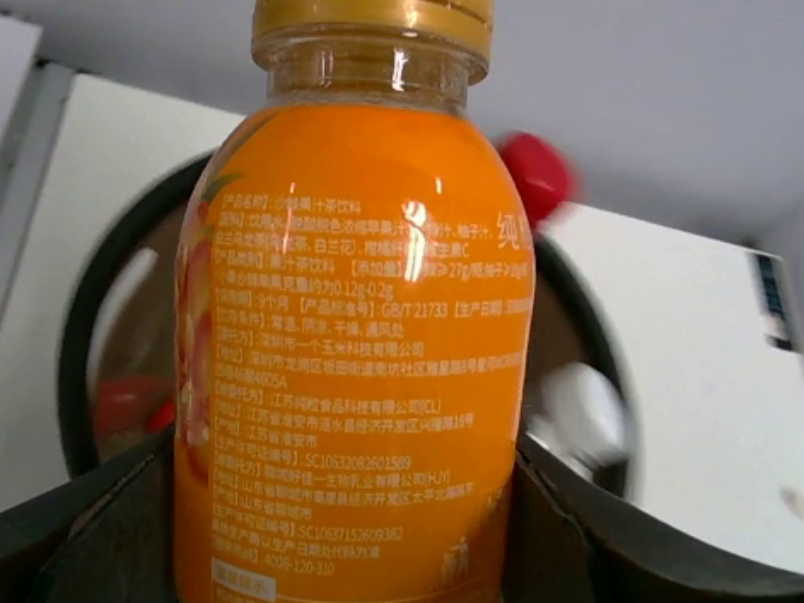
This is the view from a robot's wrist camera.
If you ran np.flipud on the photo, which side would the red cap at pixel (540,173) appear on, left or right? Answer: right
Coming at the bottle at pixel (355,275) from the side opposite the red cap at pixel (540,173): is that the right or left in the camera image? Answer: left
